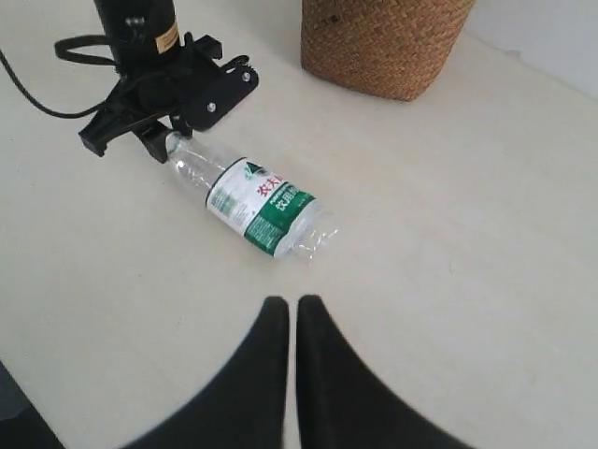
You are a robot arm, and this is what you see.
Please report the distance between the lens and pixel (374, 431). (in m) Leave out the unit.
0.062

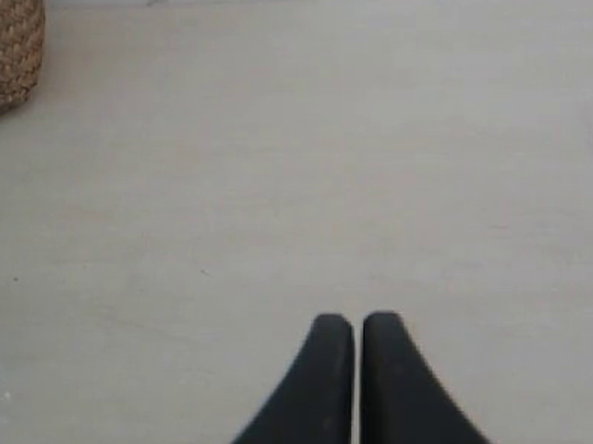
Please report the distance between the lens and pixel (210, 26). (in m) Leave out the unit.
0.632

